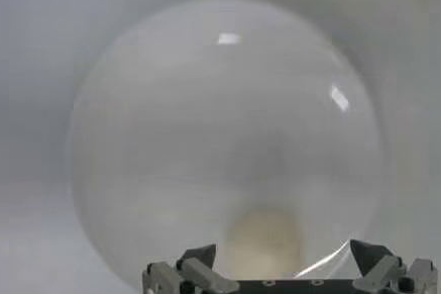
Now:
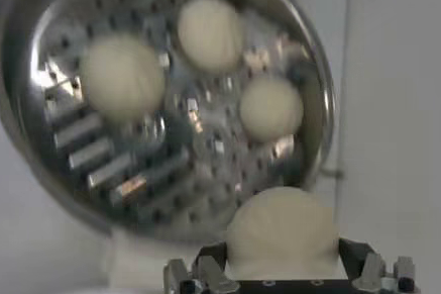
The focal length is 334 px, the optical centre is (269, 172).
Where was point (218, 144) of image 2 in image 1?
out of view
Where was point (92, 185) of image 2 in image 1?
out of view
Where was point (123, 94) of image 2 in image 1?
out of view
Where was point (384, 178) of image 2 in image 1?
out of view
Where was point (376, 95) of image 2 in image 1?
out of view
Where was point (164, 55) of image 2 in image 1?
out of view
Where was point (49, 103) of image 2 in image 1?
out of view
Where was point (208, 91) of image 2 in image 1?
out of view
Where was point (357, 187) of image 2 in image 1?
out of view
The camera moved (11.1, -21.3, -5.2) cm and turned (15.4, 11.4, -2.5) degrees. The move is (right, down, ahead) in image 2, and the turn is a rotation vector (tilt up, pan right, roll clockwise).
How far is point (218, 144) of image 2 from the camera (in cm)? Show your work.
Match in image 1: out of view, so can't triangulate
Estimated depth ≈ 36.6 cm
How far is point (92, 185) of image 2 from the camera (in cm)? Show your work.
Match in image 1: out of view, so can't triangulate
Estimated depth ≈ 30.1 cm
